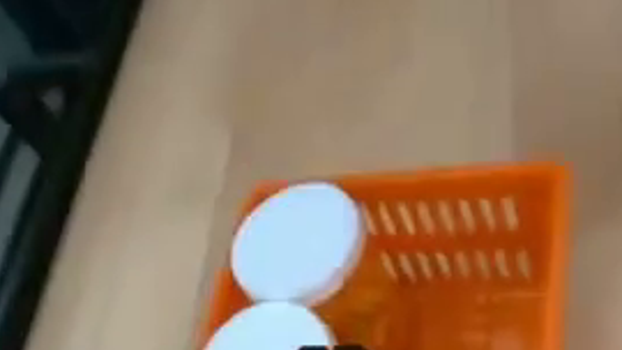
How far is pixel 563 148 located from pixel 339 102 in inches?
4.37

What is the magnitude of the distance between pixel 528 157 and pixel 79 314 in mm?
217

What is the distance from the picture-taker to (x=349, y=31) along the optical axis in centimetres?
40.1

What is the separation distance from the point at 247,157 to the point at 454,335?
14.9 centimetres

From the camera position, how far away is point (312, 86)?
38.5cm

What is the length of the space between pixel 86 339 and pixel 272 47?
0.187m

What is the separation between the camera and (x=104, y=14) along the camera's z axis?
0.489m

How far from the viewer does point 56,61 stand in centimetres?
44.7

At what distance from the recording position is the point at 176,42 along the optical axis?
46.4cm

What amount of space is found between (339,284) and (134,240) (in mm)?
171

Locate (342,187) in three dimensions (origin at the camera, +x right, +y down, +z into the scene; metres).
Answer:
(0.010, 0.005, 0.262)

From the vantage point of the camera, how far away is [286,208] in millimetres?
251

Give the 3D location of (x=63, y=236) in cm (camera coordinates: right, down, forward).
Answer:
(-13.5, 3.3, 39.4)

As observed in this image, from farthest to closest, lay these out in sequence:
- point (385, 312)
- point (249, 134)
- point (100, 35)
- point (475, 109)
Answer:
point (100, 35) → point (249, 134) → point (475, 109) → point (385, 312)

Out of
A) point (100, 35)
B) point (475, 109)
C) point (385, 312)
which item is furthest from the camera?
point (100, 35)

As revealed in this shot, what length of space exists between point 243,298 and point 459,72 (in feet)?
0.513

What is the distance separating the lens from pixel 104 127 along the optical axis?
17.38 inches

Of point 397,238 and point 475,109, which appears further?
point 475,109

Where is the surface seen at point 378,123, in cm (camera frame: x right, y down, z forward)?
(3.0, -2.3, 35.0)

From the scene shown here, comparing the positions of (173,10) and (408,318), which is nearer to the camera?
(408,318)

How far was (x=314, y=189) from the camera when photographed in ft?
0.820

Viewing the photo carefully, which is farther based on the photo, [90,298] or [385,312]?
[90,298]

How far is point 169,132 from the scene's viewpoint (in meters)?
0.412
